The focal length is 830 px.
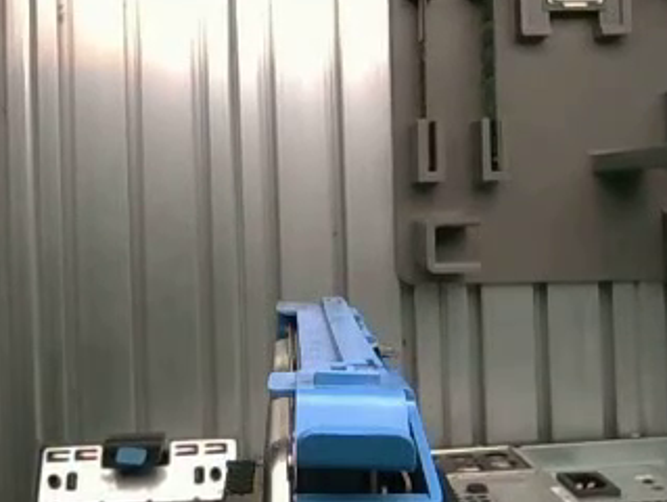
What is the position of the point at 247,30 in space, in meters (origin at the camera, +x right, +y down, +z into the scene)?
(-0.051, -0.131, 0.479)

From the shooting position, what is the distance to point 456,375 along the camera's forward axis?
502 millimetres

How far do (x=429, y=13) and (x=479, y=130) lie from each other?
7.6cm

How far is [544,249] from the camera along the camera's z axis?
19.58 inches

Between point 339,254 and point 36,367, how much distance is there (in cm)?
19.0

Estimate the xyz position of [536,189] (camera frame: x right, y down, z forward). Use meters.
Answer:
(0.118, -0.037, 0.494)

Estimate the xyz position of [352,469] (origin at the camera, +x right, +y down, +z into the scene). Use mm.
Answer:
(2, 30, 118)

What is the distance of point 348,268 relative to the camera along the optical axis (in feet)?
1.614

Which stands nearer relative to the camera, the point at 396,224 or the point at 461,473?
the point at 461,473

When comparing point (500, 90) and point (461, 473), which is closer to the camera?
point (461, 473)

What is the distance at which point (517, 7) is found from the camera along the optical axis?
1.581ft

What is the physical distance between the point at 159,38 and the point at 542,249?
0.843ft

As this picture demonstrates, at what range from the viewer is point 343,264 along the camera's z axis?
0.493m

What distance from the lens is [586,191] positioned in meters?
0.497

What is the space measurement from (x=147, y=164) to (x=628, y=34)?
0.952ft

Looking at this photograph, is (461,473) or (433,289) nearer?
(461,473)

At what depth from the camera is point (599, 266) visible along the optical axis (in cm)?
50.2

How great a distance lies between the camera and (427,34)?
1.585 ft

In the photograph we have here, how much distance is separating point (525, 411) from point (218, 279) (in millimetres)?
197

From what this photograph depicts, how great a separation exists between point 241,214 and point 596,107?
0.716 feet

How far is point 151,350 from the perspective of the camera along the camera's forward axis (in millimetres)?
484
